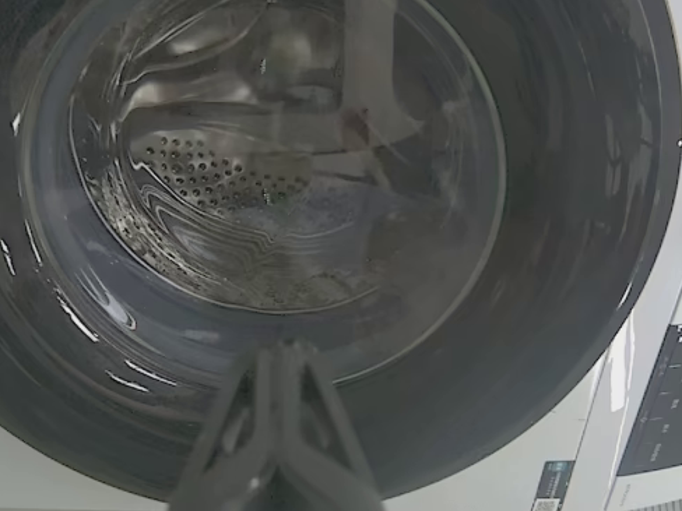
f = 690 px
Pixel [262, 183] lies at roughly 48.3 cm from the camera.
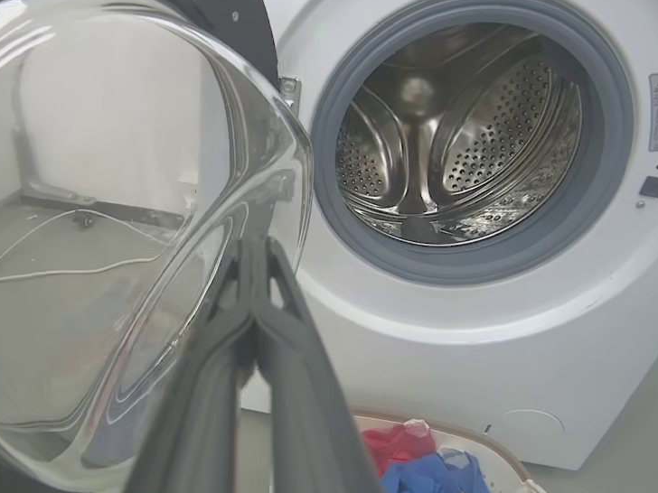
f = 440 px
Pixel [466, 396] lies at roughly 66.6 cm from the camera.
